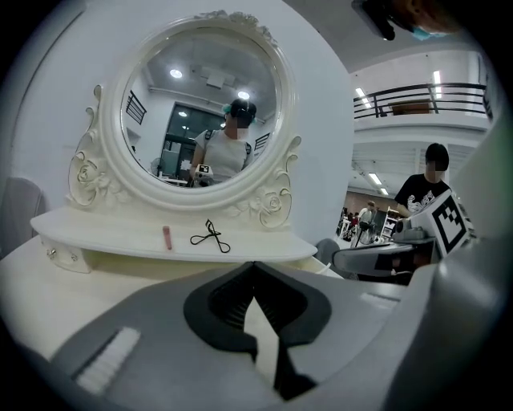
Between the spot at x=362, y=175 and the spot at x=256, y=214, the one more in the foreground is the spot at x=256, y=214.
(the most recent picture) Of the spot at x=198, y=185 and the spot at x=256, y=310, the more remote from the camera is the spot at x=198, y=185.
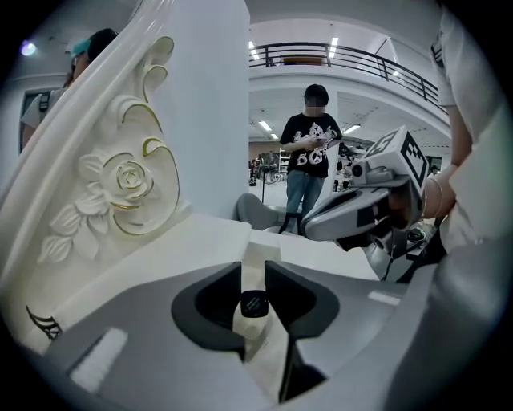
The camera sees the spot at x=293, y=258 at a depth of 10.0 in.
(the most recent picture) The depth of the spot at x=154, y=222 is 5.9 in.
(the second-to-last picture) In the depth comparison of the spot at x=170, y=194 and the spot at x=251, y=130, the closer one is the spot at x=170, y=194.
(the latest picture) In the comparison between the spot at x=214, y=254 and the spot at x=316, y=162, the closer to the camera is the spot at x=214, y=254.
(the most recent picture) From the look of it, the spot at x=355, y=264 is 8.9 in from the camera.
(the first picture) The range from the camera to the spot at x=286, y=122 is 12.5 in.
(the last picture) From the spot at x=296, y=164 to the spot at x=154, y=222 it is 43.9 in.
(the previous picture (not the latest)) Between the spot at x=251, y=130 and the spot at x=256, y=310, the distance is 17.9 in.
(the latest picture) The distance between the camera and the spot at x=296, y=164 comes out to 41.2 in.
